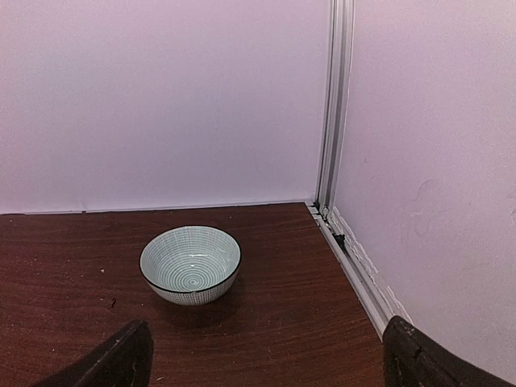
The axial distance from the jaws to the small striped bowl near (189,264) is 186 millimetres.
The lateral shift required before the jaws line up with the small striped bowl is 88 millimetres left.
